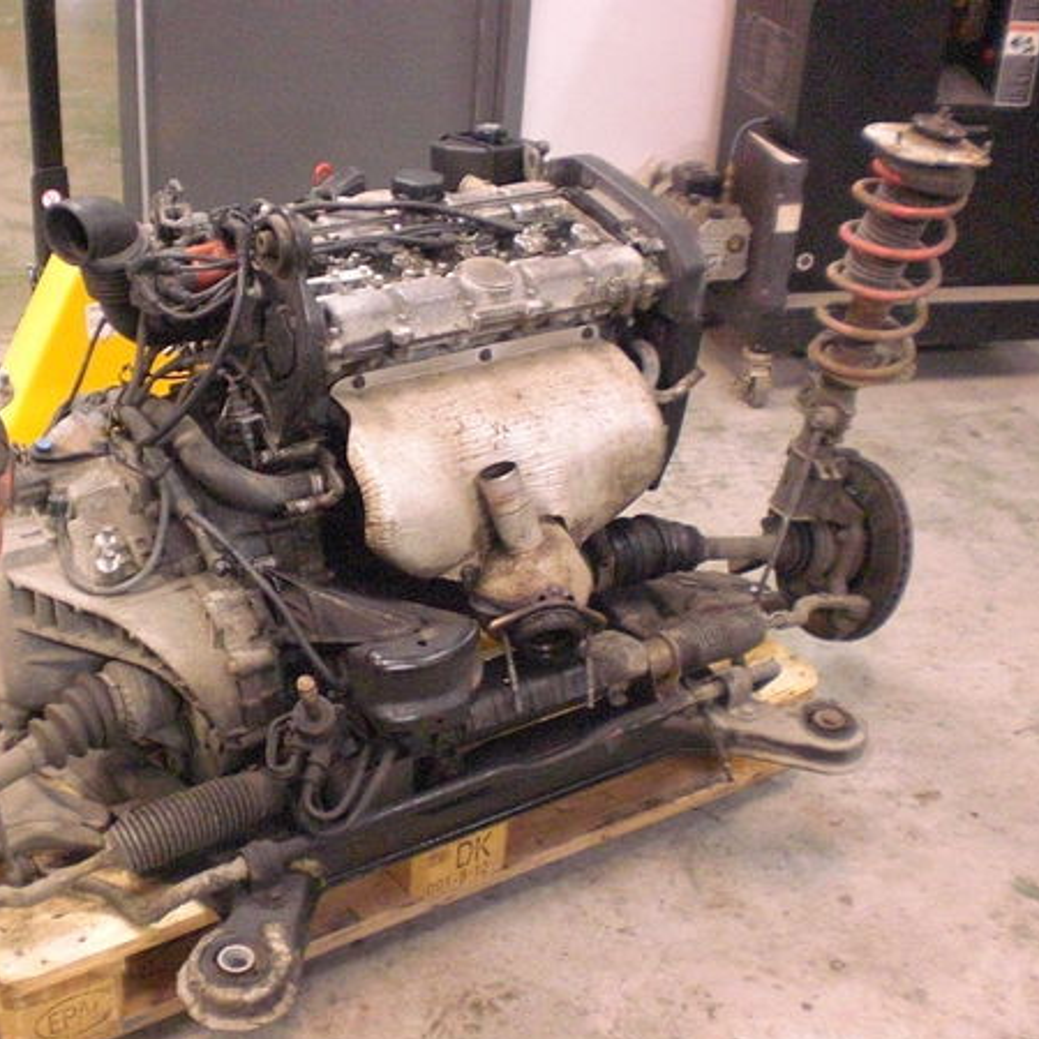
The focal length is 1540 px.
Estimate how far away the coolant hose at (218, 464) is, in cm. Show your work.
Opposite edges: (138, 410), (337, 499)
Physical size: about 26.1 cm
Size in the image = sqrt((337 - 138)^2 + (499 - 410)^2) = 218 px
Distance from the camera = focal length * physical size / size in the image = 1540 * 26.1 / 218 = 184.4 cm
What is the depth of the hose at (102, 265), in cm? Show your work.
Opposite edges: (43, 208), (138, 326)
Physical size: about 17.4 cm
Size in the image = sqrt((138 - 43)^2 + (326 - 208)^2) = 151 px
Distance from the camera = focal length * physical size / size in the image = 1540 * 17.4 / 151 = 177.5 cm
